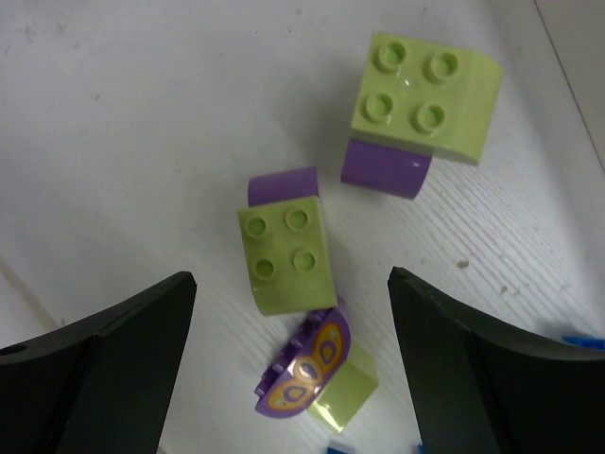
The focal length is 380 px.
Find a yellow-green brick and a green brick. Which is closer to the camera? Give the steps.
Yellow-green brick: pixel (354, 382), depth ~ 17.2 cm
Green brick: pixel (427, 98), depth ~ 11.7 cm
Compare the depths: 11.7 < 17.2
Closer: green brick
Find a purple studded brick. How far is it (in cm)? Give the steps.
Position in the image: (379, 167)
Edge pixels: (345, 159), (423, 178)
Span in pixels = sqrt((423 - 345)**2 + (178 - 159)**2) = 80 px
Physical span ~ 3.1 cm
Distance from the camera = focal length * physical span / span in pixels = 380 * 3.1 / 80 = 14.7 cm
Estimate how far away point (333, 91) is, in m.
0.194
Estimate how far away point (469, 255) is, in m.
0.192
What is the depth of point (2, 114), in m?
0.214
